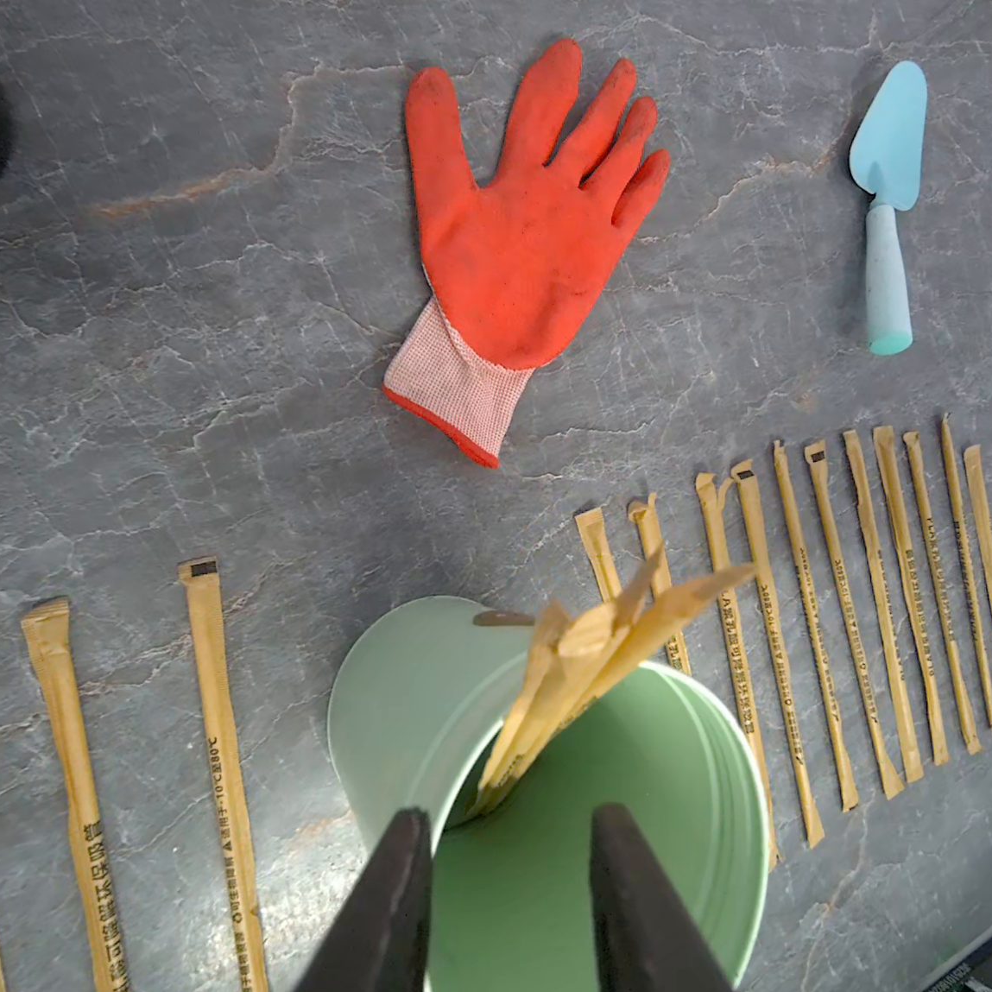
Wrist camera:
(1) Suppose a toy car drives from the mint-green cup straight to the photo's left side. Does it have to cross the middle of the photo?
Solution: yes
(2) Left or right: which direction should I push the mint-green cup to close its gap with the photo's centre line?
Solution: left
